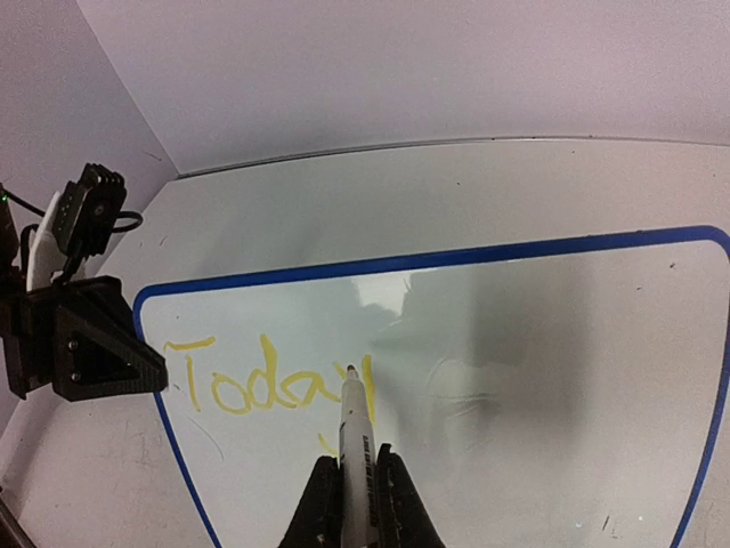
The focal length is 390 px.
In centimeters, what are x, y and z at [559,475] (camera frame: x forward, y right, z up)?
(15.7, 9.9, -9.7)

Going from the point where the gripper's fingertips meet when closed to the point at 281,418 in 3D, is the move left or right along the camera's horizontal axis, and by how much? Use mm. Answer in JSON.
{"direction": "left", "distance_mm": 39}

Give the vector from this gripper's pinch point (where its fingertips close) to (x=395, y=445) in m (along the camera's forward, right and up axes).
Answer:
(0.078, 0.016, -0.029)

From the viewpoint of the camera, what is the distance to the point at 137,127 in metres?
0.75

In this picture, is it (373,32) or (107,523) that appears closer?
(107,523)

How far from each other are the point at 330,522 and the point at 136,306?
0.571 ft

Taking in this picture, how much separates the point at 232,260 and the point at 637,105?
2.047 ft

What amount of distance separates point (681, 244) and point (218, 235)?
57.7 centimetres

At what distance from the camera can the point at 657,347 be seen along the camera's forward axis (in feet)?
0.43

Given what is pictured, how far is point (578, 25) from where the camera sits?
38.3 centimetres

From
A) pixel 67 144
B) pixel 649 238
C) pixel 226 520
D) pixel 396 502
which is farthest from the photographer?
pixel 67 144

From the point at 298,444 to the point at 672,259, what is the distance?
0.19 meters

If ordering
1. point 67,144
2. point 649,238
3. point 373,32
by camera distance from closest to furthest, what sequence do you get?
1. point 649,238
2. point 373,32
3. point 67,144

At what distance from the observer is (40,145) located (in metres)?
0.54

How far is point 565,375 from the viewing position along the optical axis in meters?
0.14

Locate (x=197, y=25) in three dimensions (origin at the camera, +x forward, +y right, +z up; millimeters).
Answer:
(546, -273, 429)

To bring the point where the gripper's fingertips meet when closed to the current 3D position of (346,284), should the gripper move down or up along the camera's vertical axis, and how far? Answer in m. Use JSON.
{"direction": "up", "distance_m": 0.047}

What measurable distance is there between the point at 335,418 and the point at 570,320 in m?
0.11

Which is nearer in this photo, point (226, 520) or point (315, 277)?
point (315, 277)

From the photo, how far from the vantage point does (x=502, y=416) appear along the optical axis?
0.513 feet

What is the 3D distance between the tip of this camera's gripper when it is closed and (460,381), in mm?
76

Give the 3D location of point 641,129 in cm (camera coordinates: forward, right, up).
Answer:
(45.4, 42.7, 21.8)

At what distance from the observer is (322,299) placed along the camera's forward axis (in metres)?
0.16

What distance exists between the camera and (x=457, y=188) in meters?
0.48

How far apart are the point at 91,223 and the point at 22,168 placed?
568mm

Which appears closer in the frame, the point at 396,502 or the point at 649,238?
the point at 396,502

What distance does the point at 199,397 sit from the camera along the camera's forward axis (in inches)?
7.63
